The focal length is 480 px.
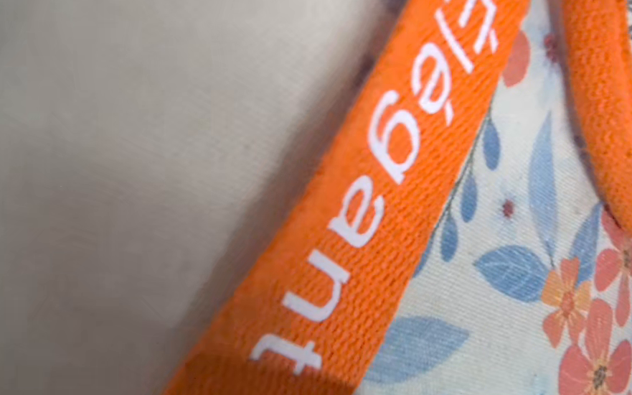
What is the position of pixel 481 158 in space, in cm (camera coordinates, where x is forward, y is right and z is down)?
(11.5, 4.1, -0.9)

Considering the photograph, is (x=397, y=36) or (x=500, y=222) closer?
(x=397, y=36)

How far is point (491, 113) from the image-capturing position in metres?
0.116

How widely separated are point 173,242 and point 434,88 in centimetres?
5.6

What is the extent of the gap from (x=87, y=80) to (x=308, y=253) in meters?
0.043

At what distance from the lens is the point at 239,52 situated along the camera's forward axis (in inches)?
3.27

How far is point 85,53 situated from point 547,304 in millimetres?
125

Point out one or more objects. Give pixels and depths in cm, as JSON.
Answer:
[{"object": "orange strap", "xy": [331, 254], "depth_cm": 8.7}]

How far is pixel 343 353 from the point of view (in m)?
0.091

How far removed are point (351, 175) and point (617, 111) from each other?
3.32 inches

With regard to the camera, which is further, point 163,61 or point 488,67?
point 488,67

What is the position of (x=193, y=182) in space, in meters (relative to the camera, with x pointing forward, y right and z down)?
(0.082, -0.020, -0.002)

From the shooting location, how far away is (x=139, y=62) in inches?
2.99

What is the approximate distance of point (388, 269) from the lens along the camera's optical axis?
0.311 ft

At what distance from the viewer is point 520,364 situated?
0.128 m

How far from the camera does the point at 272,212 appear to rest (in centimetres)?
8.9

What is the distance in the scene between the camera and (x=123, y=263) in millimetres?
78
